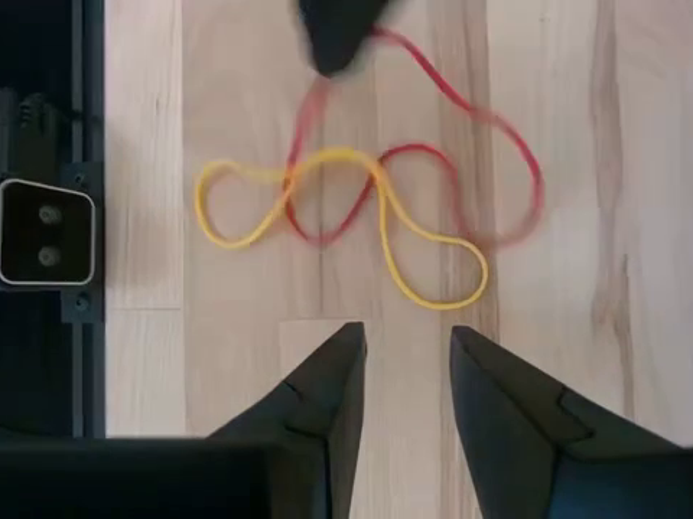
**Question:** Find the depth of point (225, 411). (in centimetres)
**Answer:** 21.0 cm

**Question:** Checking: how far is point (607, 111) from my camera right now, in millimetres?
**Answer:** 172 mm

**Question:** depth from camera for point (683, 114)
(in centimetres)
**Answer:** 16.5 cm

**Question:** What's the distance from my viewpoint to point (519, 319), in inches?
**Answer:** 7.0 in

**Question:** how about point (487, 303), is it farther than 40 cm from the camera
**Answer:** No

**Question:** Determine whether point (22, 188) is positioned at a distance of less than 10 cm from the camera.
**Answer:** No

